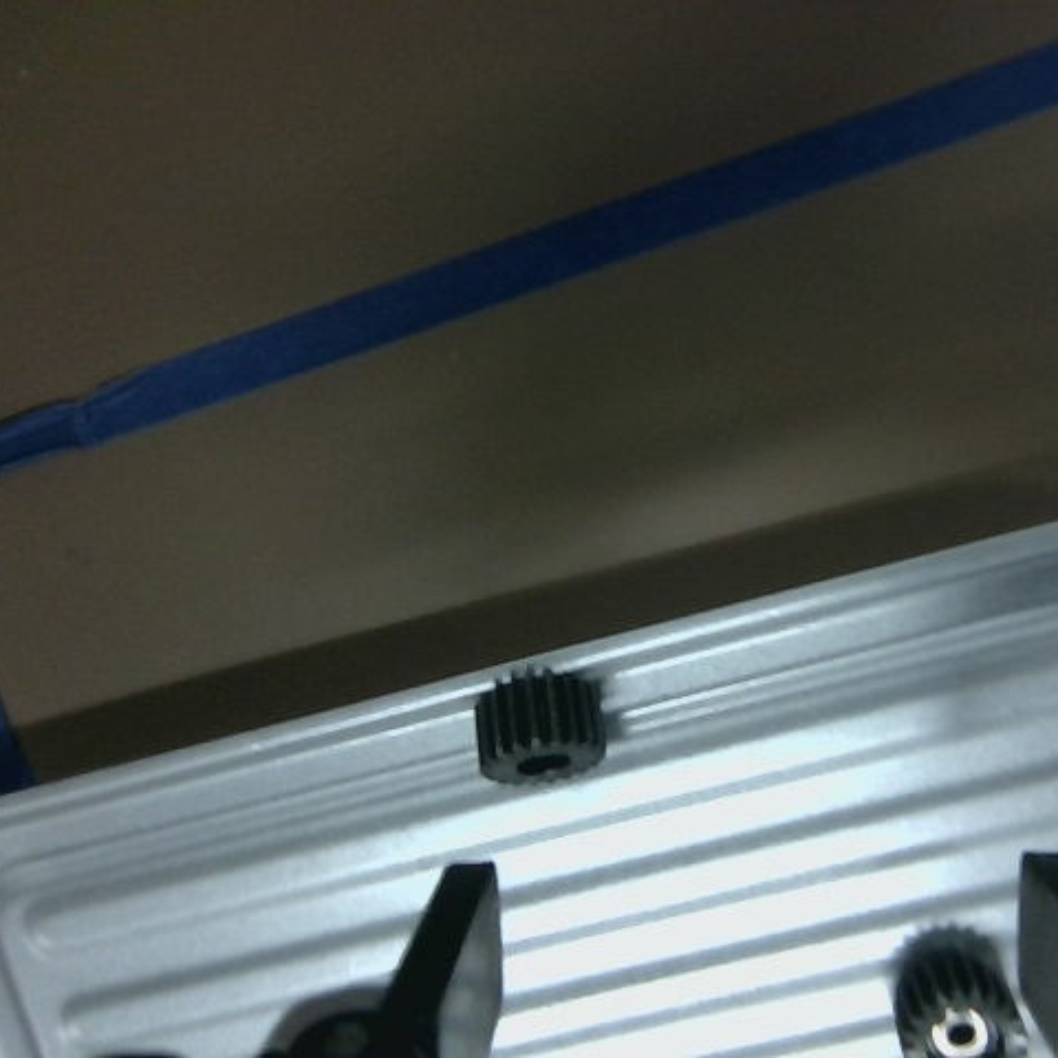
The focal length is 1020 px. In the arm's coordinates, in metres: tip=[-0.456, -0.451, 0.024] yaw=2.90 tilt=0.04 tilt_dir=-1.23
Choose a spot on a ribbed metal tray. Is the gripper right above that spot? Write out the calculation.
Ribbed metal tray: pixel (838, 761)
Going straight down, the gripper lands at: (749, 846)
Error right in the picture ≈ 0.017 m
Error up in the picture ≈ 0.015 m
Picture right, in the arm's axes = (cos(yaw), sin(yaw)) = (cos(2.90), sin(2.90)) = (-0.971, 0.239)
Picture up, in the arm's axes = (-sin(yaw), cos(yaw)) = (-0.239, -0.971)
Move = error right * picture right + error up * picture up = 0.017 * (-0.971, 0.239) + 0.015 * (-0.239, -0.971) = (-0.020, -0.011) m
Goal = tip + move = (-0.456, -0.451) + (-0.020, -0.011) = (-0.476, -0.462) m
Length of the move = sqrt((-0.020)^2 + (-0.011)^2) = 0.023 m
Lined up (within 0.02 m)? 0.023 >= 0.02, so no
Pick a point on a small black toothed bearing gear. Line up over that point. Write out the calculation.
Small black toothed bearing gear: pixel (538, 721)
Going straight down, the gripper lands at: (749, 846)
Error right in the picture ≈ -0.034 m
Error up in the picture ≈ 0.027 m
Picture right, in the arm's axes = (cos(yaw), sin(yaw)) = (cos(2.90), sin(2.90)) = (-0.971, 0.239)
Picture up, in the arm's axes = (-sin(yaw), cos(yaw)) = (-0.239, -0.971)
Move = error right * picture right + error up * picture up = -0.034 * (-0.971, 0.239) + 0.027 * (-0.239, -0.971) = (0.027, -0.034) m
Goal = tip + move = (-0.456, -0.451) + (0.027, -0.034) = (-0.429, -0.485) m
Length of the move = sqrt(0.027^2 + (-0.034)^2) = 0.043 m
Lined up to begin with (within 0.02 m)? 0.043 >= 0.02, so no
